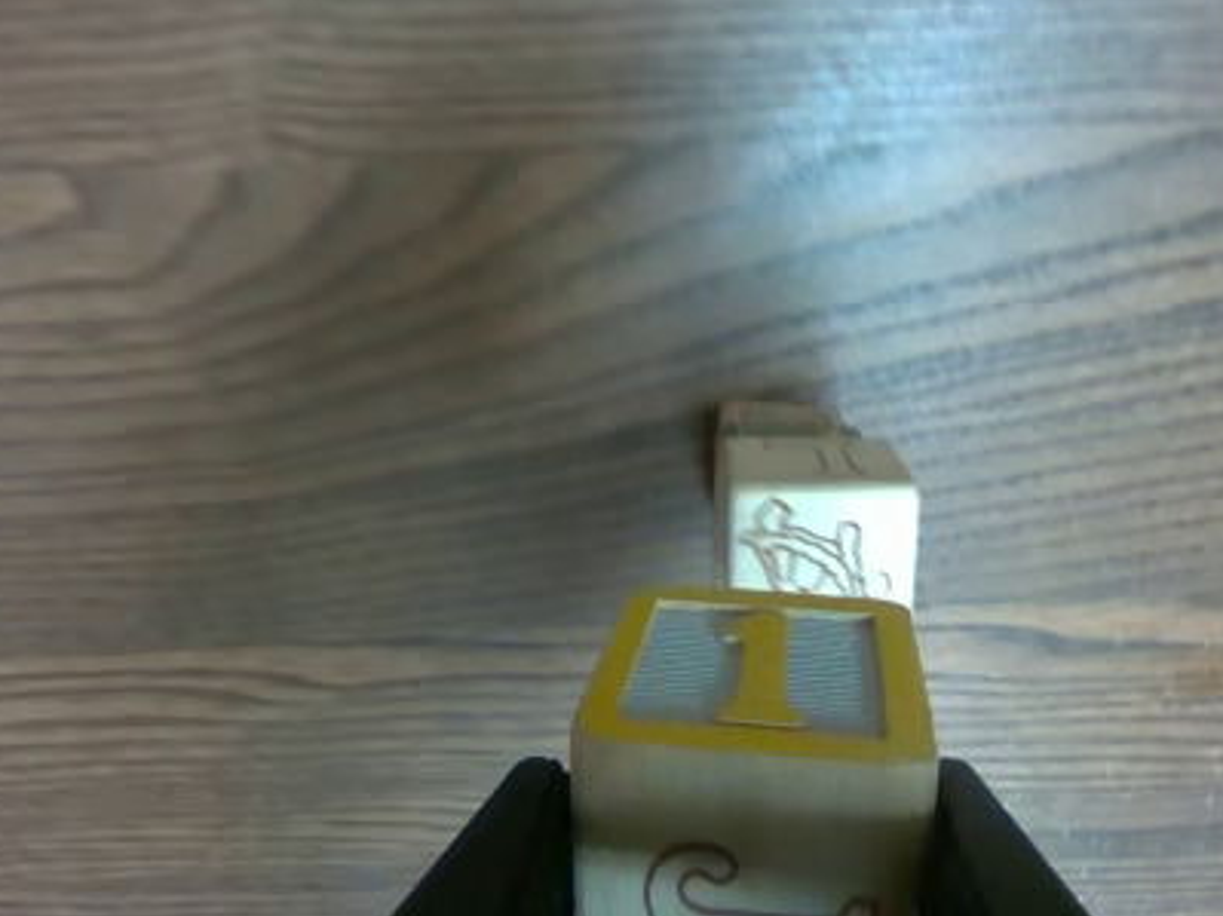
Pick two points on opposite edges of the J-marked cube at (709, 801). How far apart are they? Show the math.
True span ~ 2.9 cm
Edges: (574, 801), (933, 801)
Span in pixels = 933 - 574 = 359 px
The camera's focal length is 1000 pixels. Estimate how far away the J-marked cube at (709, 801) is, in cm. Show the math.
Distance = focal length * true span / span in pixels = 1000 * 2.9 / 359 = 8.1 cm
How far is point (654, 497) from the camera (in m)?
0.254
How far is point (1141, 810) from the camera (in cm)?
28.6
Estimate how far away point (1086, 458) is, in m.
0.255
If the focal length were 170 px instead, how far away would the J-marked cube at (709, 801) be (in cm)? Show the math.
Distance = focal length * true span / span in pixels = 170 * 2.9 / 359 = 1.4 cm
